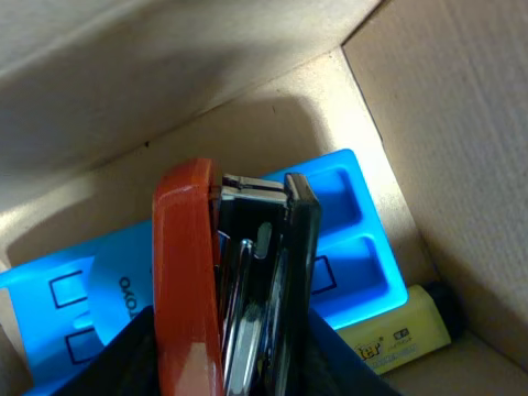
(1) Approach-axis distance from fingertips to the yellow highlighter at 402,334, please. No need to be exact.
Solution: I'd say 0.03 m.
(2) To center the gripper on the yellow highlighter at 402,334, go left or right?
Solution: Confirmed: right.
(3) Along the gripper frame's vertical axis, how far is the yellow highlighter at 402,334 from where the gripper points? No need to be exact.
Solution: It's 0.03 m down.
